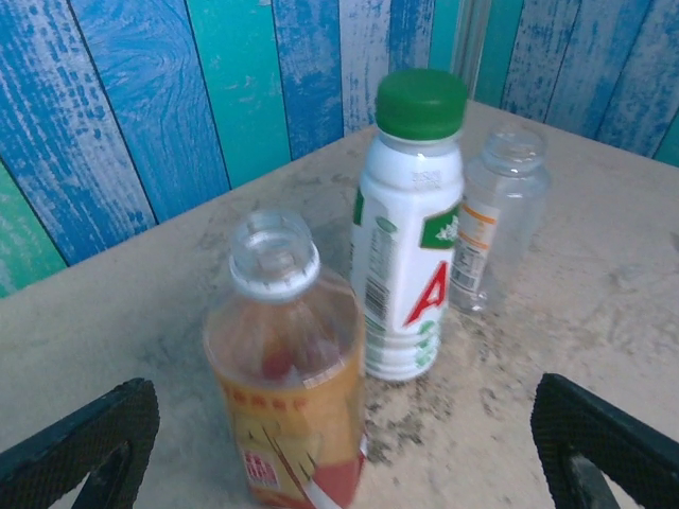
With the amber bottle @ (286,361) as the reference, the white bottle @ (408,265) lies to the right in the picture.
The vertical direction in the picture that takes the amber bottle @ (286,361) to the white bottle @ (408,265) is up.
Judged by distance to the camera, the amber bottle @ (286,361) versus the white bottle @ (408,265) is closer.
